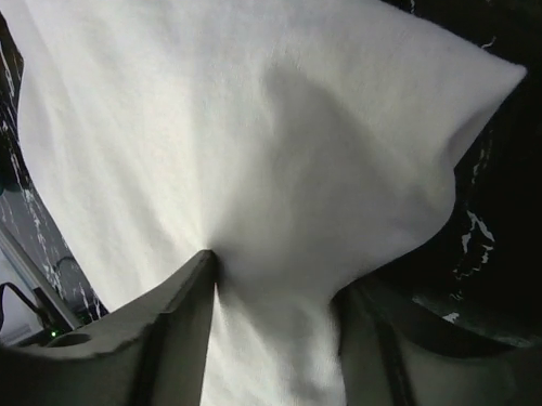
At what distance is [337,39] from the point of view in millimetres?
92

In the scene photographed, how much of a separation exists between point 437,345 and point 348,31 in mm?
65

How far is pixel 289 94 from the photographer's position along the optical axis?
4.04 inches

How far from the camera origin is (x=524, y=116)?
0.304ft

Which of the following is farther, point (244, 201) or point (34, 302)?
point (34, 302)

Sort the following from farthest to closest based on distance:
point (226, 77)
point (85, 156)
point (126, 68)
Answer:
1. point (85, 156)
2. point (126, 68)
3. point (226, 77)

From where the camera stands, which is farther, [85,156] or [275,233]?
[85,156]

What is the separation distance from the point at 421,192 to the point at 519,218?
2.7cm

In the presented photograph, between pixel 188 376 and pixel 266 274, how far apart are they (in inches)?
1.42

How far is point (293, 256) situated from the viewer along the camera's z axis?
117 millimetres

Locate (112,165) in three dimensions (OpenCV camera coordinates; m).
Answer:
(-0.067, -0.016, 0.180)

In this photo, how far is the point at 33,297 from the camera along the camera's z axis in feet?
2.267

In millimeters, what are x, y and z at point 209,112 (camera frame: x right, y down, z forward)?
(-18, -26, 122)

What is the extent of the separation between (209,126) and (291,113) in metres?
0.030

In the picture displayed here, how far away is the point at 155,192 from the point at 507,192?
117 millimetres

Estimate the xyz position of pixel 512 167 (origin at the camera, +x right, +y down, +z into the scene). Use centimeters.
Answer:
(5.7, -0.8, 9.8)

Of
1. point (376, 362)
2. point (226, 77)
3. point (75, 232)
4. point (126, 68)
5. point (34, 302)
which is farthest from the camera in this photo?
point (34, 302)

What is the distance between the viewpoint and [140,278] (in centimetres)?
19.4

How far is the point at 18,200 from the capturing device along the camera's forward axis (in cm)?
51.4

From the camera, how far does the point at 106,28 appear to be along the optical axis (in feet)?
0.473

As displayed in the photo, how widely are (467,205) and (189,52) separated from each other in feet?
0.285

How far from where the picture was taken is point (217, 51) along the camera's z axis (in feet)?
0.372

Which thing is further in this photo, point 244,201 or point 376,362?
point 244,201
